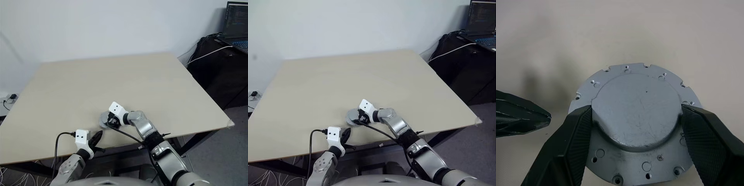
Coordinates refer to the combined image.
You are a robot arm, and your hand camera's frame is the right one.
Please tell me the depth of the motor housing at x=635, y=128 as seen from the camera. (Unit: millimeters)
Its depth is about 89 mm.
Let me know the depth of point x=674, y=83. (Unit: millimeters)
I'd estimate 112 mm.
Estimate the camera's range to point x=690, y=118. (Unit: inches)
3.3 in, roughly.
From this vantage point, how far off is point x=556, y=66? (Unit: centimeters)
Estimated at 17.0 cm.
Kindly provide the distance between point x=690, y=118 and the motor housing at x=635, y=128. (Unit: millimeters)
Straight line: 31 mm.
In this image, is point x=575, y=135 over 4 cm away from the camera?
Yes
